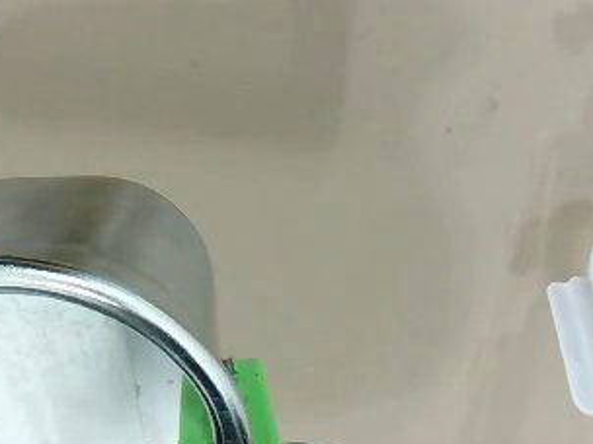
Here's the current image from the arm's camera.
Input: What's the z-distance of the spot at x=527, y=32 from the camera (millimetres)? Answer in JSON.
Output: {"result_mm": 333}
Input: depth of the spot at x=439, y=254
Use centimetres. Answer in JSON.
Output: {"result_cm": 37.4}
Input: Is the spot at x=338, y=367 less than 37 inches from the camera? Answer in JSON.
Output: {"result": true}
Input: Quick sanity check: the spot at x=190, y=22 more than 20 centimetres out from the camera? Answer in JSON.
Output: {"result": true}
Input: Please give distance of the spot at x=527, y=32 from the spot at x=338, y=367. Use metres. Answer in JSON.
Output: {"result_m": 0.208}
